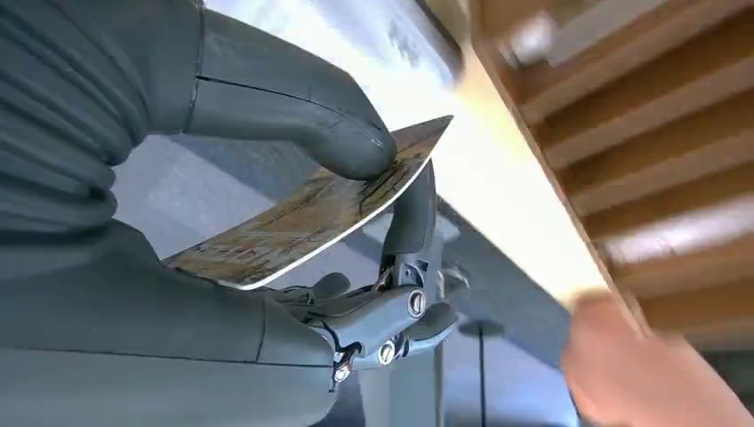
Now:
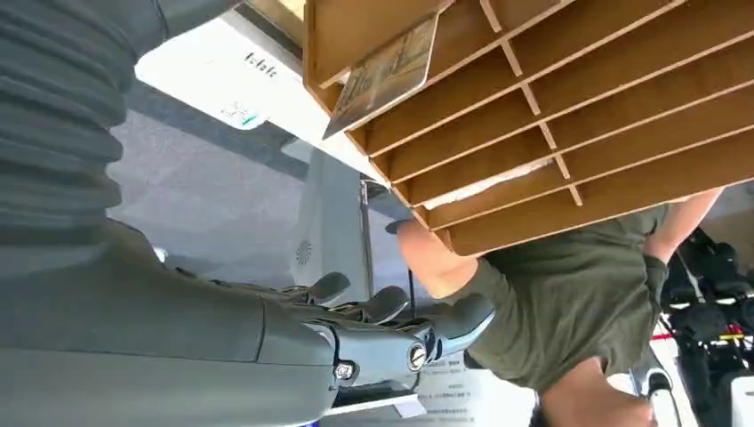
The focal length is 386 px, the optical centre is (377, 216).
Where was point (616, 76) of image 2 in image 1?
out of view
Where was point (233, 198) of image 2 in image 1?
[307, 275]
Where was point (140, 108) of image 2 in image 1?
[240, 176]
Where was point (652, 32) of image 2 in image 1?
out of view
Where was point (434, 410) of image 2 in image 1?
out of view
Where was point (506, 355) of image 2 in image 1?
out of view
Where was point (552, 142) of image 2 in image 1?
out of view
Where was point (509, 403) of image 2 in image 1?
out of view
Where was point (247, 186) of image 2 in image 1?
[322, 263]
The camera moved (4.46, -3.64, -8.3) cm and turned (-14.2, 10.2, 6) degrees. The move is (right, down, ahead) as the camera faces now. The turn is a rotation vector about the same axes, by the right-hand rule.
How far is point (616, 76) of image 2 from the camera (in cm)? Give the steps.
Same point in image 1: out of view, so can't triangulate
Estimated depth ≈ 19.3 cm
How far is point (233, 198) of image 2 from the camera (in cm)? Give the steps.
Same point in image 1: (307, 275)
Lens distortion: small
Corrected for the turn = (307, 275) rotated by (14.2, -10.2, -6) degrees = (236, 190)
Parallax in y = 190 − 198 = -8 px, too small to triangulate
Estimated depth ≈ 202.0 cm
